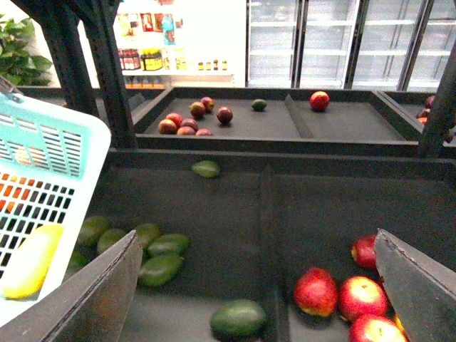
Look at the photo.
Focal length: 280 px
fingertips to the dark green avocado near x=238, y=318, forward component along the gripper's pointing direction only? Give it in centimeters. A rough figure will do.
Around 22 cm to go.
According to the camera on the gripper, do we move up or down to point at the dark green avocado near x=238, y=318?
Down, in the camera frame.
